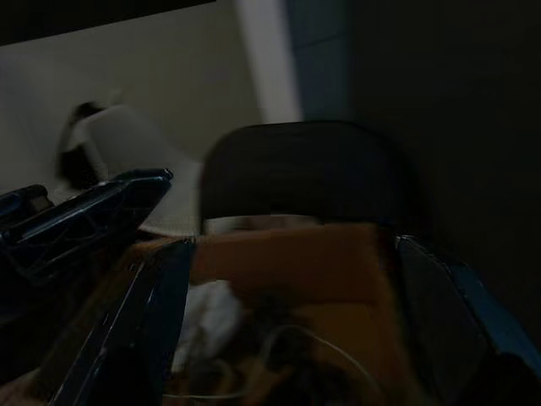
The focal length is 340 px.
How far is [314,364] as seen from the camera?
1.719ft

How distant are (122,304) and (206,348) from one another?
51.0cm

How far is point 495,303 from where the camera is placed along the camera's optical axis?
7.4 centimetres

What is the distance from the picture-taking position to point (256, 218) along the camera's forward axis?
2.310ft

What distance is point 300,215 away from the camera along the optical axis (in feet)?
2.117

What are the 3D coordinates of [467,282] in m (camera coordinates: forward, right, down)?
(0.076, 0.044, 0.020)

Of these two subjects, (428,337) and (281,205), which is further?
(281,205)

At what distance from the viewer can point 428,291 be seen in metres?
0.087

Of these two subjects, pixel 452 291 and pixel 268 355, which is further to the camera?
pixel 268 355

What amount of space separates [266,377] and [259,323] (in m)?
0.080

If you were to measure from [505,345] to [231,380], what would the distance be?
21.61 inches

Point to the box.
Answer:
(280,255)

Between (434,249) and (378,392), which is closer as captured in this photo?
(434,249)

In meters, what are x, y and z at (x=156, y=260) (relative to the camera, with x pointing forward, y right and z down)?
(0.090, -0.030, 0.017)

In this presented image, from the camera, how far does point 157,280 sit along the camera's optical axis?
82mm

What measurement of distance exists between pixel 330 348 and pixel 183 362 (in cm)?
23.7

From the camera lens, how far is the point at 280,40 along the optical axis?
1.983ft

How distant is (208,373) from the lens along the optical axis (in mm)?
538
